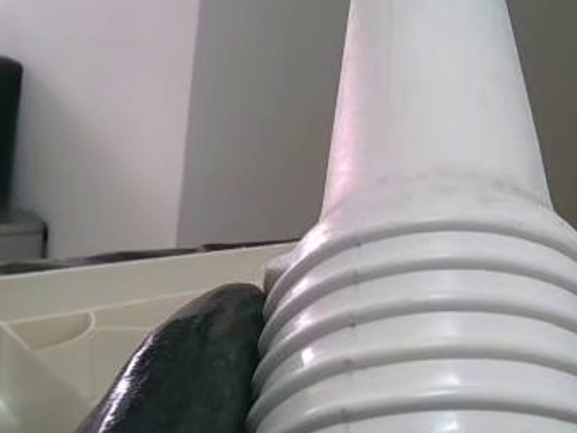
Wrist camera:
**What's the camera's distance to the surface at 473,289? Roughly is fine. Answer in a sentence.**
The scene depth at the surface at 473,289 is 0.07 m.

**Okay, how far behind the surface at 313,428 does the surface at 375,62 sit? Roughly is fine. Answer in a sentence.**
Relative to the surface at 313,428, the surface at 375,62 is further back by 0.04 m.

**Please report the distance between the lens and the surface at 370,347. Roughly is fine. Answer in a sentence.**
The scene depth at the surface at 370,347 is 0.06 m.

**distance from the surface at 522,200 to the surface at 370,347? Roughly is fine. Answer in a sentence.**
A string stretched from the surface at 522,200 to the surface at 370,347 would measure 0.03 m.

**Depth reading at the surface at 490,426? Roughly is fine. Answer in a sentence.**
The surface at 490,426 lies at roughly 0.06 m from the camera.

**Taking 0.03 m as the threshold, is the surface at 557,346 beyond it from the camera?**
yep

